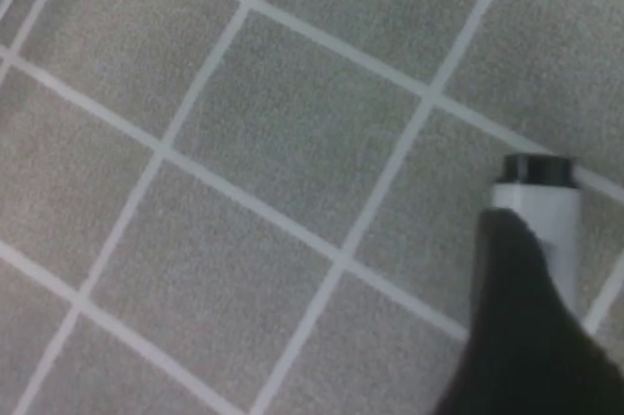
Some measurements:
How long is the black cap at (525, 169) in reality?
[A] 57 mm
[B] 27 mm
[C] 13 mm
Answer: C
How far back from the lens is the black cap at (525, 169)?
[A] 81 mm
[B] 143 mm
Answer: B
